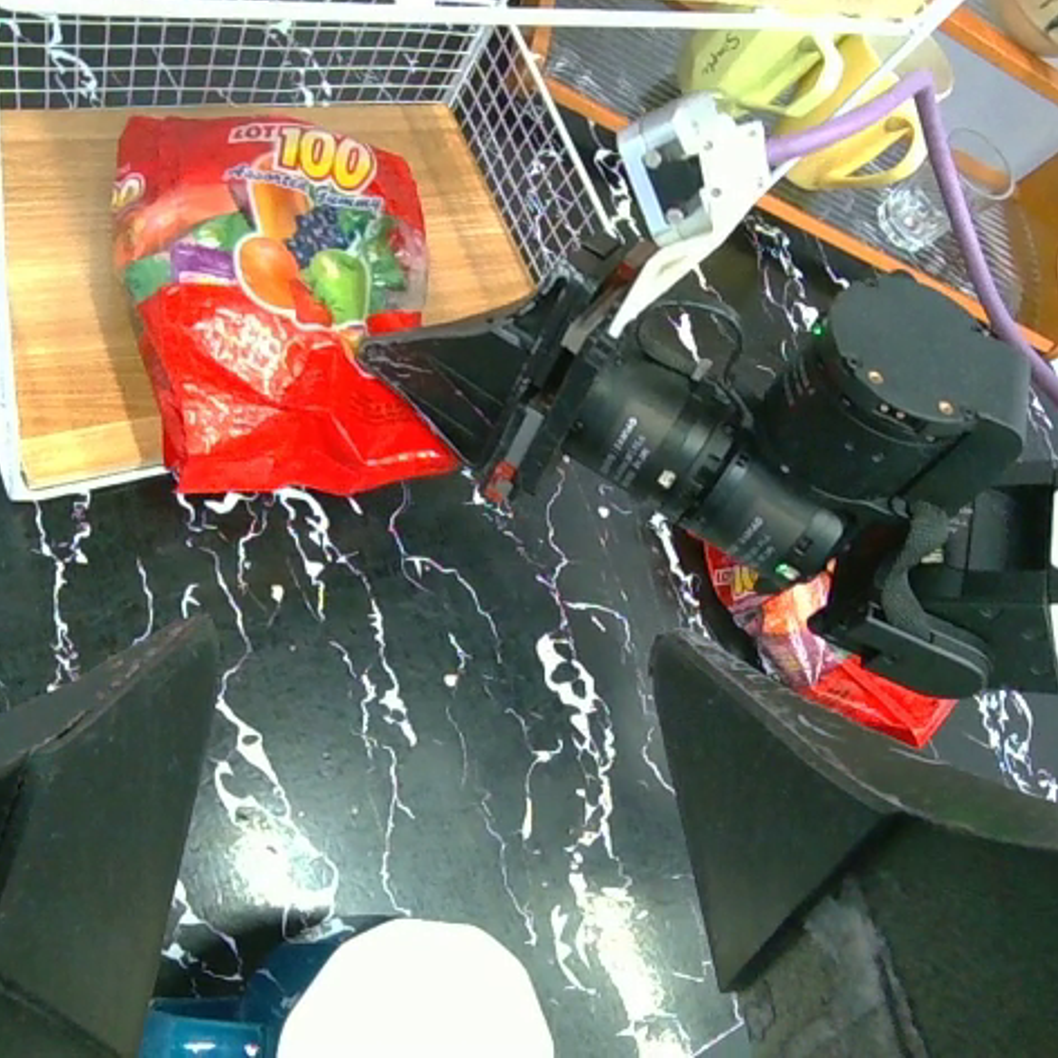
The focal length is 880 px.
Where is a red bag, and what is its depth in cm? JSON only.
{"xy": [272, 245], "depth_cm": 37.0}
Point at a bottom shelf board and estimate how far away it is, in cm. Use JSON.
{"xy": [81, 386], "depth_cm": 37.7}
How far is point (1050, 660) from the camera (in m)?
0.299
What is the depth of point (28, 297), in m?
0.382
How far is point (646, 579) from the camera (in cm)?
47.7
